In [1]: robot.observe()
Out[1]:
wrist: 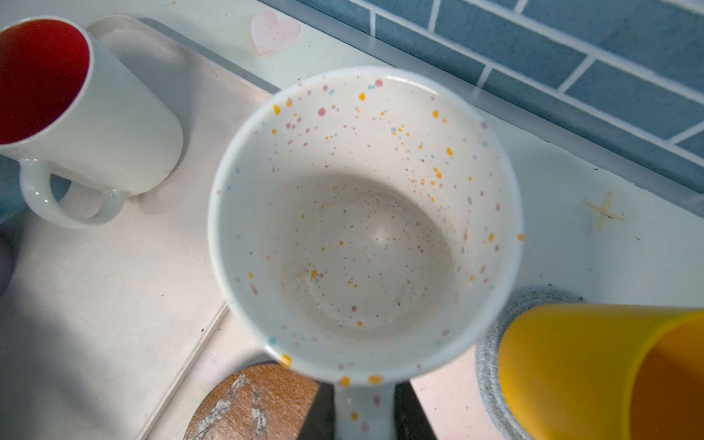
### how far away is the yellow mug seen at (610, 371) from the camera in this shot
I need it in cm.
9.0 centimetres

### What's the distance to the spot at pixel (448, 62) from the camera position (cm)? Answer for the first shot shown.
26.0 centimetres

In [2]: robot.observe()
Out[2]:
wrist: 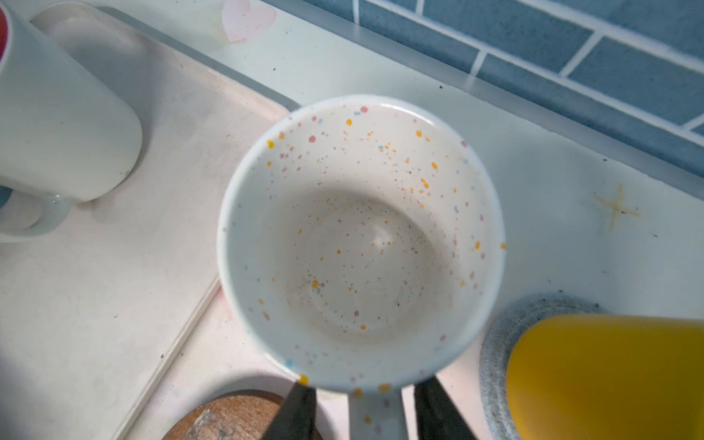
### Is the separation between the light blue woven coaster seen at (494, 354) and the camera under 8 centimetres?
No

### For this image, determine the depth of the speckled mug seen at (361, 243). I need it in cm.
16.6 centimetres

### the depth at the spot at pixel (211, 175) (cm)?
20.3 centimetres

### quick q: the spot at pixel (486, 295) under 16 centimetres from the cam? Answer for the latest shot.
Yes

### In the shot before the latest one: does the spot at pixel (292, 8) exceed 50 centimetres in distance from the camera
No

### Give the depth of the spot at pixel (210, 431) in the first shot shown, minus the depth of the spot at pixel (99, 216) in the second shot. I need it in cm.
-2.8 centimetres

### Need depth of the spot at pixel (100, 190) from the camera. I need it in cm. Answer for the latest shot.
19.6 centimetres

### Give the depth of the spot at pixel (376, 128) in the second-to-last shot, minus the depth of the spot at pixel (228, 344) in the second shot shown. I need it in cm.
-7.3 centimetres

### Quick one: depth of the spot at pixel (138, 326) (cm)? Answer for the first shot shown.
19.9 centimetres

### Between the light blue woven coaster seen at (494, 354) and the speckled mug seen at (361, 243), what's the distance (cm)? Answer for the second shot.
10.6 centimetres

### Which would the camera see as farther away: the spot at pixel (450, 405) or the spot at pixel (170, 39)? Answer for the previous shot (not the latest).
The spot at pixel (170, 39)

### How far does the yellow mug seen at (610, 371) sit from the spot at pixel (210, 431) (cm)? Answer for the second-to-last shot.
21.7 centimetres

